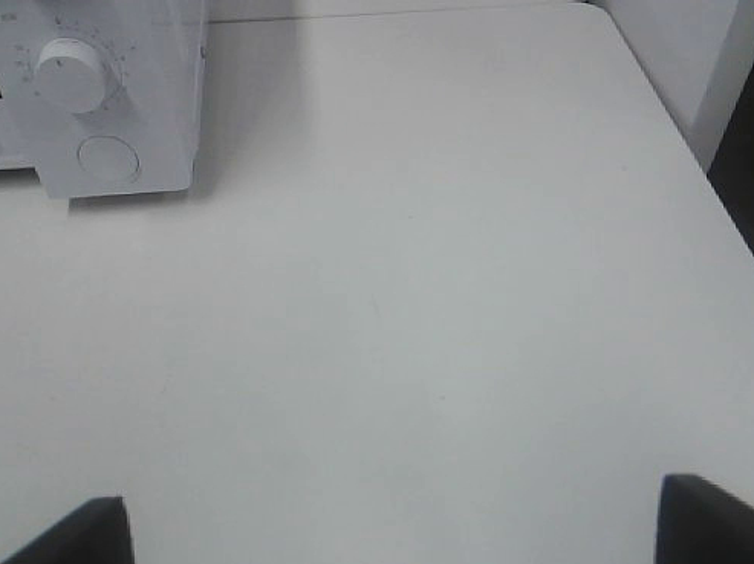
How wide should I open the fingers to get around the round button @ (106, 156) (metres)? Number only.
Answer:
0.036
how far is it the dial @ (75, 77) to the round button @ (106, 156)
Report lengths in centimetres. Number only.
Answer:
6.7
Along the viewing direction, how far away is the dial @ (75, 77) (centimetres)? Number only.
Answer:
41.8
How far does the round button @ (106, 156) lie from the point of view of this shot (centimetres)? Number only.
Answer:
47.9
